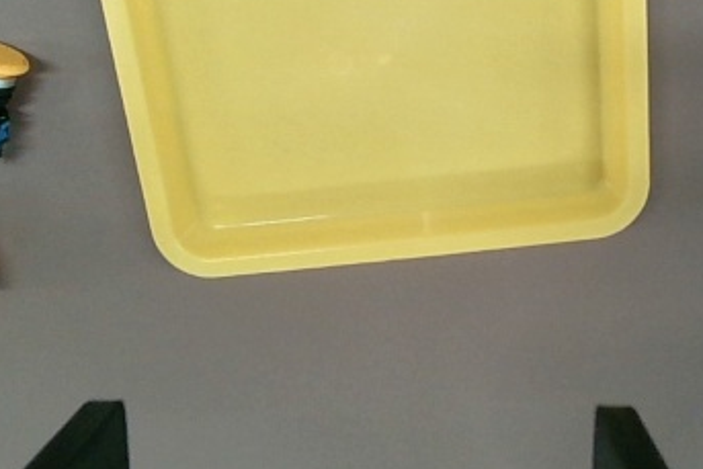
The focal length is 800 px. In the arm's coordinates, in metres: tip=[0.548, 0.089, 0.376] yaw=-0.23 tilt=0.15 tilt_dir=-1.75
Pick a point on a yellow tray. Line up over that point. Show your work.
Yellow tray: at (400, 52)
Spot straight below the gripper: (396, 79)
Offset right in the image ≈ 0.003 m
Offset up in the image ≈ 0.018 m
Image right, in the arm's axes = (cos(yaw), sin(yaw)) = (cos(-0.23), sin(-0.23)) = (0.974, -0.228)
Image up, in the arm's axes = (-sin(yaw), cos(yaw)) = (0.228, 0.974)
Move = offset right * image right + offset up * image up = 0.003 * (0.974, -0.228) + 0.018 * (0.228, 0.974) = (0.007, 0.017) m
New position = tip + move = (0.548, 0.089) + (0.007, 0.017) = (0.555, 0.106) m
Distance to move = sqrt(0.007^2 + 0.017^2) = 0.018 m
Already lined up (within 0.02 m)? 0.018 < 0.02, so yes
